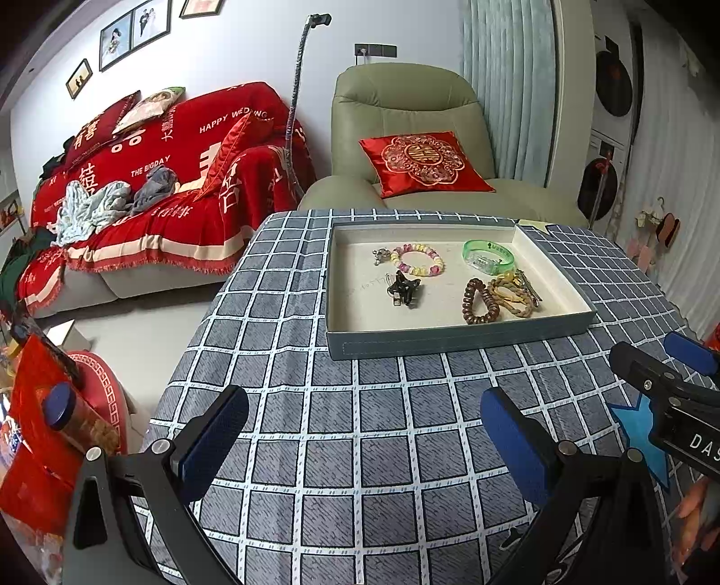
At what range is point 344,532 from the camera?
0.13m

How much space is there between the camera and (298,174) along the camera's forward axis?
116.7 centimetres

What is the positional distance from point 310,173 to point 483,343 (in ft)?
4.83

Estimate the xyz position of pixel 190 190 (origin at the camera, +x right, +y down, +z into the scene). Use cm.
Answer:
(-81.2, -55.3, 103.7)

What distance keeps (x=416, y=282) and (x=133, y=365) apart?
1.22 m

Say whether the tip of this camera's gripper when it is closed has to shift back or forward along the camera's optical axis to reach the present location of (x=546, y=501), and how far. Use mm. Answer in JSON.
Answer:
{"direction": "back", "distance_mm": 81}

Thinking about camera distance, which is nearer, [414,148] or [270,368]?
[270,368]

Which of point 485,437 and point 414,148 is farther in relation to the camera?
point 414,148

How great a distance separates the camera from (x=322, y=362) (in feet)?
0.78

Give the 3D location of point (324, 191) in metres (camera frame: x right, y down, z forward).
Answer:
(-0.112, -0.338, 0.753)

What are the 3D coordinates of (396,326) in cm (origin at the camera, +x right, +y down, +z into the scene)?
(3.2, 1.8, 26.2)

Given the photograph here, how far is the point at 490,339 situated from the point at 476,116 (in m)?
1.35

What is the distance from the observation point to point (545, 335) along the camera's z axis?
238 millimetres

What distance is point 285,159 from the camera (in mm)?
819

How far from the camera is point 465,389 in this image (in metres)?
0.21

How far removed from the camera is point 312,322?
275mm

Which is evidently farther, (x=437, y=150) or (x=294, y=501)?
(x=437, y=150)

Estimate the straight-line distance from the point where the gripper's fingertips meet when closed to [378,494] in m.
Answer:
0.09

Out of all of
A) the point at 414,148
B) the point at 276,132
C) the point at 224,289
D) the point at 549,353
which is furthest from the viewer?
the point at 276,132

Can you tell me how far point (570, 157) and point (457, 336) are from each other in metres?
1.37

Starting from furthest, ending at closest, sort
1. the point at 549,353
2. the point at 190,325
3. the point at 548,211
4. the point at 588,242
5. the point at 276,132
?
1. the point at 276,132
2. the point at 190,325
3. the point at 548,211
4. the point at 588,242
5. the point at 549,353

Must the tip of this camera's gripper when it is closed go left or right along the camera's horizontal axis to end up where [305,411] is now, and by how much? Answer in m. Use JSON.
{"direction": "left", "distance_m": 0.044}

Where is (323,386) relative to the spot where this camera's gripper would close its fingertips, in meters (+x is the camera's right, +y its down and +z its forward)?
(-0.032, 0.029, 0.087)

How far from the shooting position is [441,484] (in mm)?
153

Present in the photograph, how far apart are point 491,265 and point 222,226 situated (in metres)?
0.86

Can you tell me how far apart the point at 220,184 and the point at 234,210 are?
19.7 centimetres

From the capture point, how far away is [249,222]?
841 millimetres
